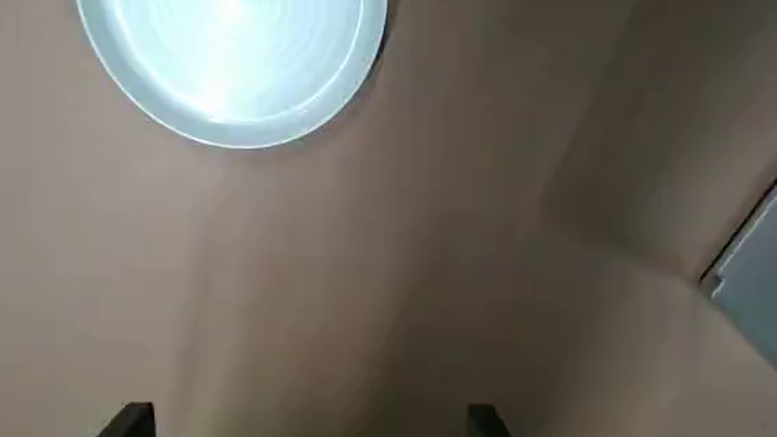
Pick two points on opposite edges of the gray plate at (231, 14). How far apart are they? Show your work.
Real span ≈ 18.3 cm
Edge pixels: (83, 26), (385, 26)
Span in the image = 385 − 83 = 302 px
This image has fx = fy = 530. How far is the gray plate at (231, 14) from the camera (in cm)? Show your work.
Distance from the camera = focal length × real span / span in the image = 530 × 18.3 / 302 = 32.1 cm
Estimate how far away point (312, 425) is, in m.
0.508
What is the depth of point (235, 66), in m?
0.342
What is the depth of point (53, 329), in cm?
46.0
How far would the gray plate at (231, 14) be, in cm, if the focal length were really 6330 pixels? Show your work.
Distance from the camera = focal length × real span / span in the image = 6330 × 18.3 / 302 = 383.6 cm
